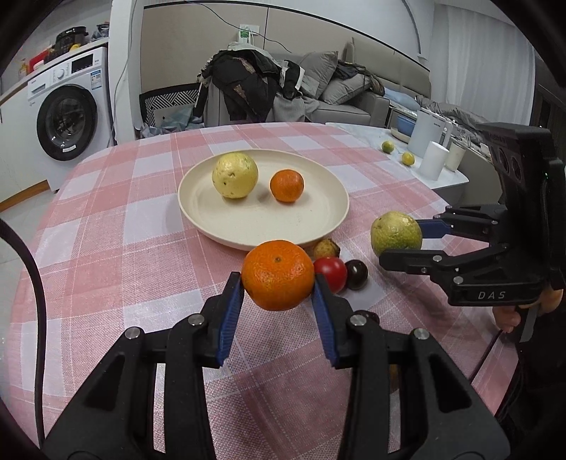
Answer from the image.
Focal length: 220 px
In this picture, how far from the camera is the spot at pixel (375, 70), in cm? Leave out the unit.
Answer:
188.3
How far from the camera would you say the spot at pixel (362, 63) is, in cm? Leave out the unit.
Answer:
178.1
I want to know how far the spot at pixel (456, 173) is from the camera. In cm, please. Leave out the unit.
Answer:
78.6
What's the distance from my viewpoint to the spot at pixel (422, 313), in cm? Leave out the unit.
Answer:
15.9
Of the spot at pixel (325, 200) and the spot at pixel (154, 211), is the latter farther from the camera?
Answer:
nope
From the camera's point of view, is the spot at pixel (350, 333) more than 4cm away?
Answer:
yep
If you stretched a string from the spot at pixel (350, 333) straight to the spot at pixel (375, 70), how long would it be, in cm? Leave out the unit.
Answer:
277.5
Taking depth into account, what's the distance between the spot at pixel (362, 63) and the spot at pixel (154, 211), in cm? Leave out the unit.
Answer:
254.7
